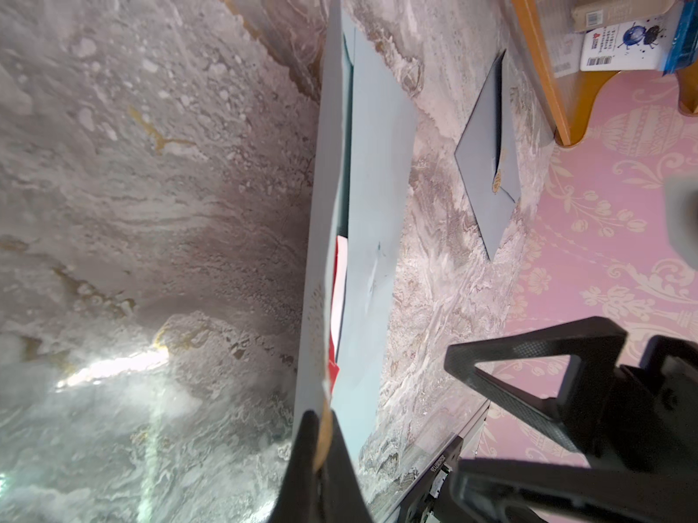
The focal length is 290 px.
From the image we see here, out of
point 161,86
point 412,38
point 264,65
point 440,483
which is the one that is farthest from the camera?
point 440,483

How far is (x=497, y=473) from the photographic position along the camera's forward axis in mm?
99

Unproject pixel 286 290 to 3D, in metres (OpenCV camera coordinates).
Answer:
(-0.033, 0.014, 0.148)

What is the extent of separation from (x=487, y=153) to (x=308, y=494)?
0.332 metres

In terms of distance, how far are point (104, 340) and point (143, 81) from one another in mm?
78

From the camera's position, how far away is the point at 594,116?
23.75 inches

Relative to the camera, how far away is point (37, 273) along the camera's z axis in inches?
2.88

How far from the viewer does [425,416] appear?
372 millimetres

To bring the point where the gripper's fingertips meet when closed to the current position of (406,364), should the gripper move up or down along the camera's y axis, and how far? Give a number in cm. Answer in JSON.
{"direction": "down", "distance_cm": 4.3}

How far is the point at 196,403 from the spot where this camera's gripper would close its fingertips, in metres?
0.064

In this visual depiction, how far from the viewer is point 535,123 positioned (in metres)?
0.445

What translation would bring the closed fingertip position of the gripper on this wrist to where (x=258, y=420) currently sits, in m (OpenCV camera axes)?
(-0.039, 0.030, 0.058)

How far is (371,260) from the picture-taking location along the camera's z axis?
7.61 inches

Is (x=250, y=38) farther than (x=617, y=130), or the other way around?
(x=617, y=130)

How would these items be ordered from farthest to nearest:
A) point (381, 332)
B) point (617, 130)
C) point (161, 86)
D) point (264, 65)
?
point (617, 130) > point (381, 332) > point (264, 65) > point (161, 86)

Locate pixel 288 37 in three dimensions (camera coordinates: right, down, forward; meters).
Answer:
(-0.025, -0.085, 0.116)

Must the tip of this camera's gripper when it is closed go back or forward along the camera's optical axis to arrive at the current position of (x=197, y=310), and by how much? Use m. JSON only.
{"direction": "forward", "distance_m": 0.017}

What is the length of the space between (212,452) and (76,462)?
56 mm

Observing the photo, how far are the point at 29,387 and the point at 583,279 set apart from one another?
766 mm

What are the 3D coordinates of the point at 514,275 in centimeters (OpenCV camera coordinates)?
(30.6, 2.5, 58.7)

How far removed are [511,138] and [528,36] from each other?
0.111 m

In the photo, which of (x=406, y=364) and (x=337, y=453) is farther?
(x=406, y=364)

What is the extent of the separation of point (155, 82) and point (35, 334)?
0.079 meters

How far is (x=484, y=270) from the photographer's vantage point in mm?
424

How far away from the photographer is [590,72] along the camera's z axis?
50.9cm

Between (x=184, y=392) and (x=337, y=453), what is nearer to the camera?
(x=337, y=453)

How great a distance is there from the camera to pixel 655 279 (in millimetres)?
562
